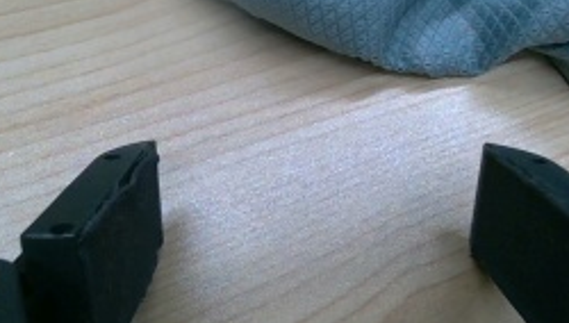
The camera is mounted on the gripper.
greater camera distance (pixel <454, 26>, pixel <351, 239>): pixel <454, 26>
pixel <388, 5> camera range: 116 mm
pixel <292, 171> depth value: 114 mm
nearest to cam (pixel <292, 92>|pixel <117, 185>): pixel <117, 185>
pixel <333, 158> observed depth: 116 mm
